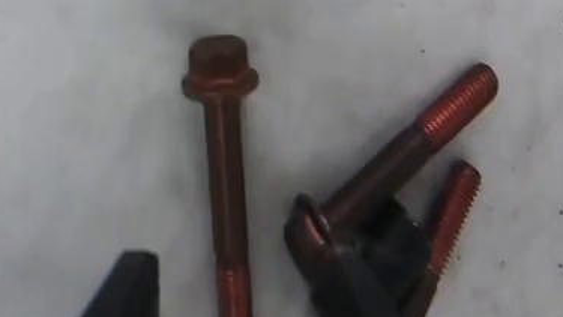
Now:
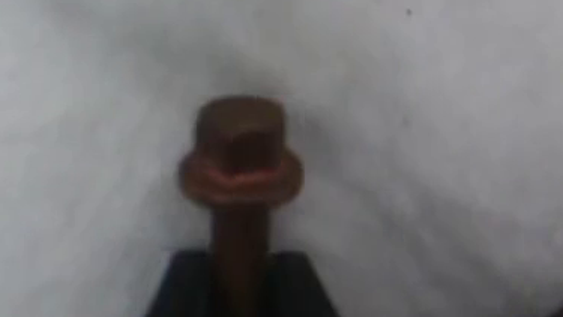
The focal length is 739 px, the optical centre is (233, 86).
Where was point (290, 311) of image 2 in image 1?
on the gripper
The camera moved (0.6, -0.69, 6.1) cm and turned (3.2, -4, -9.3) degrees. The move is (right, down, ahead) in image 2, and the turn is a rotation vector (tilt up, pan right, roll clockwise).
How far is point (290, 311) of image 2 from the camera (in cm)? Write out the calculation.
In image 1: it moves with the camera, so can't triangulate
Depth by eye ≈ 9.8 cm
